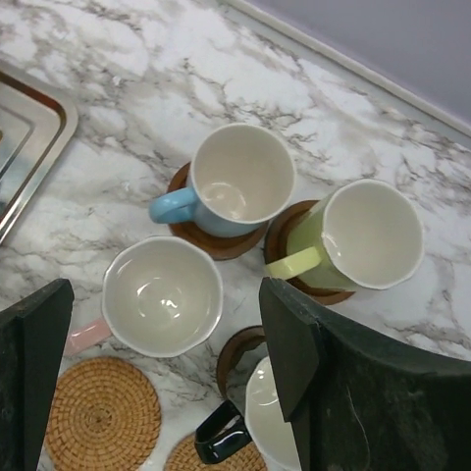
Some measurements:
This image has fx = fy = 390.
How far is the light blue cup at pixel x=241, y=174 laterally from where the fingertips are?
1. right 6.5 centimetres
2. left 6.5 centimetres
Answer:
1
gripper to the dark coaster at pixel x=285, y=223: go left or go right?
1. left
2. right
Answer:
2
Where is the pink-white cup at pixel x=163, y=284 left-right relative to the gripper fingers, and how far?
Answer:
Left 0.7 centimetres
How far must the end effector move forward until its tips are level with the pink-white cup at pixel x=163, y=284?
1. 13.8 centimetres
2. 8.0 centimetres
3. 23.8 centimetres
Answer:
2
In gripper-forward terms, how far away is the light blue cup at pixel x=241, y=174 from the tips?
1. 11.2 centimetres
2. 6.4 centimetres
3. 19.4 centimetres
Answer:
3
